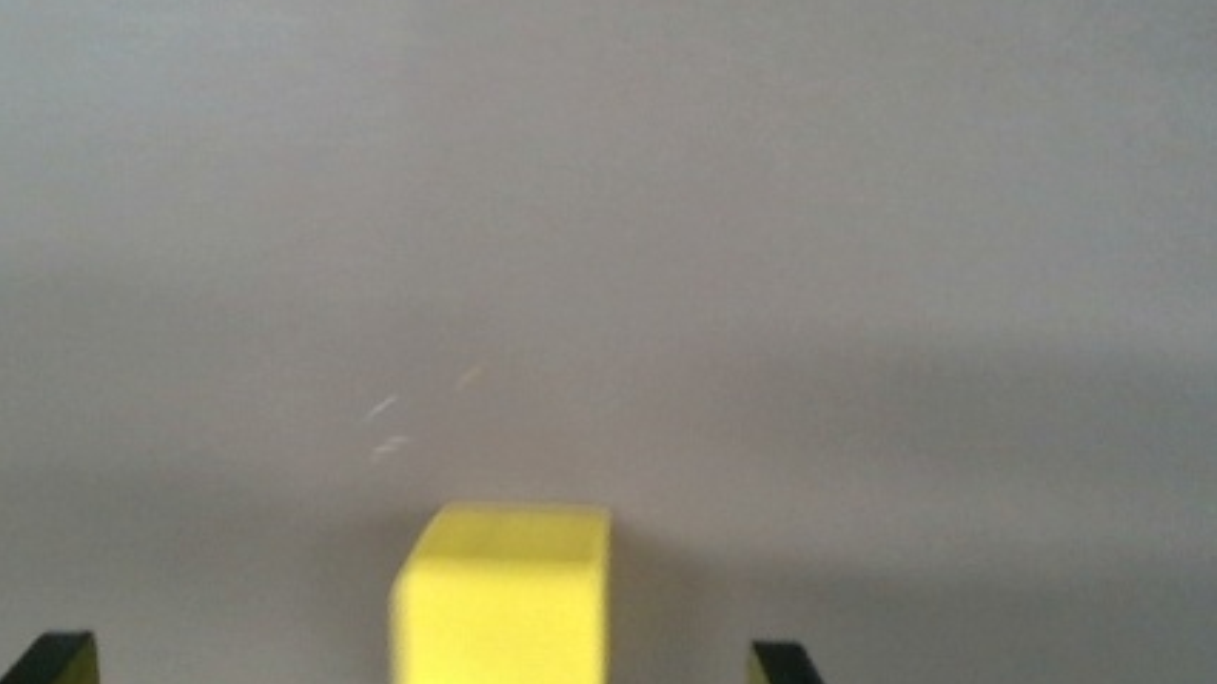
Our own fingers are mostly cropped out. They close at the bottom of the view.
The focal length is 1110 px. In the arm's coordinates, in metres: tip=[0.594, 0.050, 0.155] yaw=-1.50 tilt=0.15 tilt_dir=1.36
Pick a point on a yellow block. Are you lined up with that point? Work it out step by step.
Yellow block: pixel (503, 582)
Where the gripper would land: (540, 433)
Gap right in the picture: about -0.004 m
Gap up in the picture: about -0.025 m
Picture right, in the arm's axes = (cos(yaw), sin(yaw)) = (cos(-1.50), sin(-1.50)) = (0.071, -0.997)
Picture up, in the arm's axes = (-sin(yaw), cos(yaw)) = (0.997, 0.071)
Move = gap right * picture right + gap up * picture up = -0.004 * (0.071, -0.997) + (-0.025) * (0.997, 0.071) = (-0.025, 0.002) m
New position = tip + move = (0.594, 0.050) + (-0.025, 0.002) = (0.569, 0.052) m
Length of the move = sqrt((-0.025)^2 + 0.002^2) = 0.025 m
Lined up (within 0.02 m)? 0.025 >= 0.02, so no
